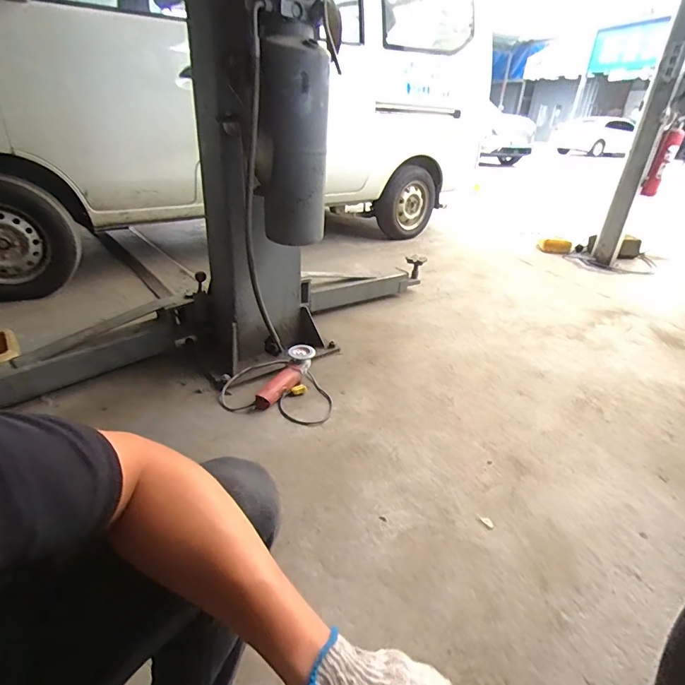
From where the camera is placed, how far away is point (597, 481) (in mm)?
1078

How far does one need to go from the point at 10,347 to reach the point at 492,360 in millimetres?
1644

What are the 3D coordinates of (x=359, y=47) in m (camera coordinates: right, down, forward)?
(0.100, -1.702, 2.406)

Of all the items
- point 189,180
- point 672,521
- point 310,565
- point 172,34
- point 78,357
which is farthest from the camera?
point 189,180

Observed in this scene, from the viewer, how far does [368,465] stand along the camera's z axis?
1.096 metres

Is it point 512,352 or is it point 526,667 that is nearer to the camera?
point 526,667

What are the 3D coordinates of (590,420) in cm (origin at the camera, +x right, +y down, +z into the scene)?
(78.4, 24.6, 131.7)

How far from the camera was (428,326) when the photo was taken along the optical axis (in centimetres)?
184.0

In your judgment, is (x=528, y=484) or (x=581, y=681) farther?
(x=528, y=484)

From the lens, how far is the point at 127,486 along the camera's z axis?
327 mm

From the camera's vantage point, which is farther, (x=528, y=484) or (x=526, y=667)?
(x=528, y=484)

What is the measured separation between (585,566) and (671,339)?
4.859 feet

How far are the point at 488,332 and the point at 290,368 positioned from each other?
3.090ft

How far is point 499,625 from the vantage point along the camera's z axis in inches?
30.05

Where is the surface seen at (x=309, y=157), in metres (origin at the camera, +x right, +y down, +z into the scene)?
(-0.087, -0.492, 1.107)

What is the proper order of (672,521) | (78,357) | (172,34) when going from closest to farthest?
1. (672,521)
2. (78,357)
3. (172,34)

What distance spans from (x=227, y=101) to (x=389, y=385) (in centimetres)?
94.4

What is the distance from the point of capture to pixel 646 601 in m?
0.815

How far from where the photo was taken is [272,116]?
101.9 centimetres

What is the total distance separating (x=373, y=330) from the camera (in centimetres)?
182.3

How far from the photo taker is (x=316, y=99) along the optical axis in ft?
3.424

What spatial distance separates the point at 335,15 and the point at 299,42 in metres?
0.165

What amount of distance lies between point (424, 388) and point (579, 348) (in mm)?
808
